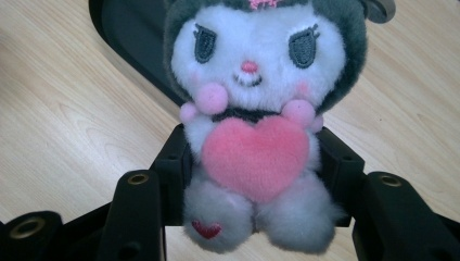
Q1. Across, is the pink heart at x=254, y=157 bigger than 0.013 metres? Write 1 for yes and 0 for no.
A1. 1

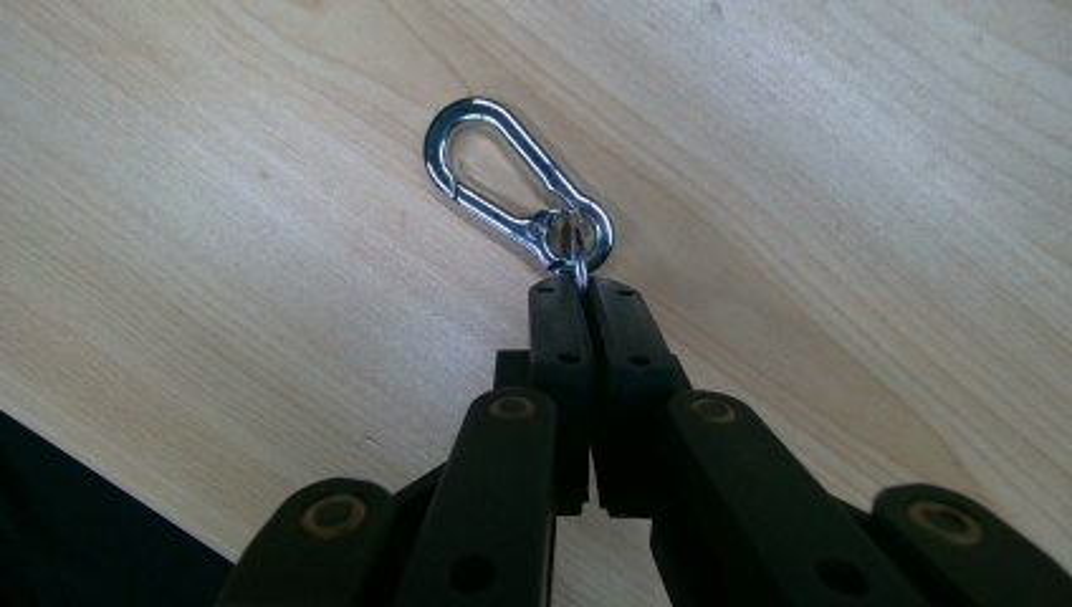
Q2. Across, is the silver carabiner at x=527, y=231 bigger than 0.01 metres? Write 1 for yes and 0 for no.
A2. 1

